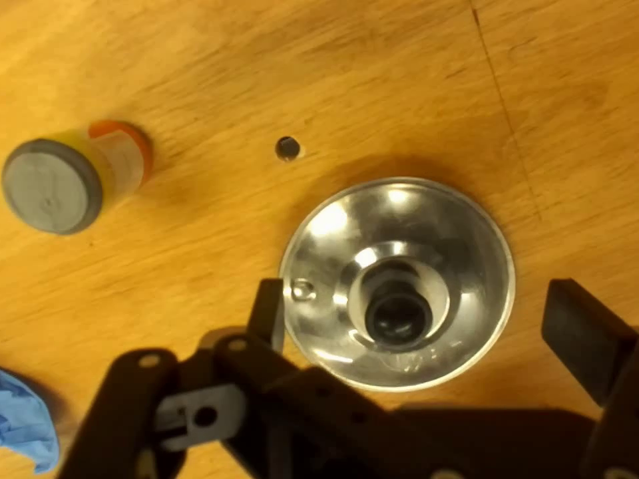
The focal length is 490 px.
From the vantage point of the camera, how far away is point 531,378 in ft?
0.711

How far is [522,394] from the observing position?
22.0 cm

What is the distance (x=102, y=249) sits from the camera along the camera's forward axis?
0.672 feet

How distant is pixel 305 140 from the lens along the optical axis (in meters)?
0.186

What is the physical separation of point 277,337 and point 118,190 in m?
0.070

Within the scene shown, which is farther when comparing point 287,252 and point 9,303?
point 9,303

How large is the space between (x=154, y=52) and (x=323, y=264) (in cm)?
10.0

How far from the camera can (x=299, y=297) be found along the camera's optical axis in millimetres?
199

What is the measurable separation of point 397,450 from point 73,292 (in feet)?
0.599

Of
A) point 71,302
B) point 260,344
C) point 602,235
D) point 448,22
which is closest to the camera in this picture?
point 260,344

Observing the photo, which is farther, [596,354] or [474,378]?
[474,378]

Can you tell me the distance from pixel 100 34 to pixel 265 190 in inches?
3.16

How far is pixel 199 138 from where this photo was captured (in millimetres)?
187

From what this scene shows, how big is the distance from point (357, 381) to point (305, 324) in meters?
0.036

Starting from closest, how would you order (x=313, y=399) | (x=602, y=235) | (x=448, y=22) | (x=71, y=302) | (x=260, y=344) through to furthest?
(x=313, y=399) < (x=260, y=344) < (x=448, y=22) < (x=602, y=235) < (x=71, y=302)

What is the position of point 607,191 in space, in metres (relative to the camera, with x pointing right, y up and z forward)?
(0.111, 0.019, 0.187)

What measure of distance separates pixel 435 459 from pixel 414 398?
160 mm

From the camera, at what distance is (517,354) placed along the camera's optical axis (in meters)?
0.213

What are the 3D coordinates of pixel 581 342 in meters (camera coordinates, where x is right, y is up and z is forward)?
(0.074, -0.029, 0.137)

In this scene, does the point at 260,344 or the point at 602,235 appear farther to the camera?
the point at 602,235

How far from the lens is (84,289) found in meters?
0.212

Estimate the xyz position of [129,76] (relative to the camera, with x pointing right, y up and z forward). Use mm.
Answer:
(-70, 60, 181)

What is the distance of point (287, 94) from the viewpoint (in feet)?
0.592
